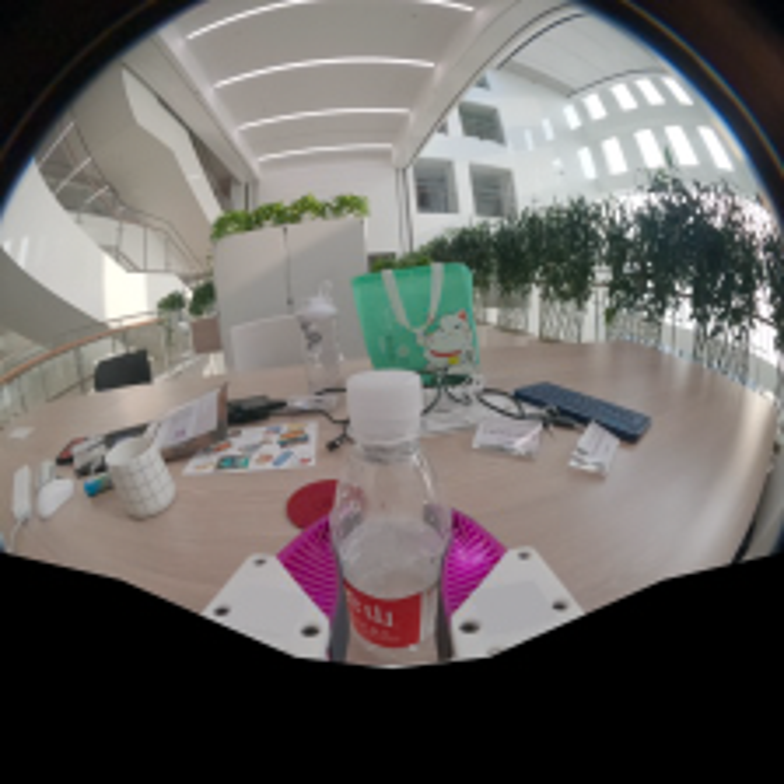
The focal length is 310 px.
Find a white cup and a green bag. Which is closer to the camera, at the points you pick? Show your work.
White cup: at (141, 474), depth: about 24.1 cm
Green bag: at (421, 320), depth: about 60.3 cm
Compare the depths: 24.1 < 60.3
Closer: white cup
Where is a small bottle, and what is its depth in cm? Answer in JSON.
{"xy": [316, 316], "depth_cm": 56.7}
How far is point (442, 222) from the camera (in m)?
5.778
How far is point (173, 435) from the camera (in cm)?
42.8
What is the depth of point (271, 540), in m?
0.245
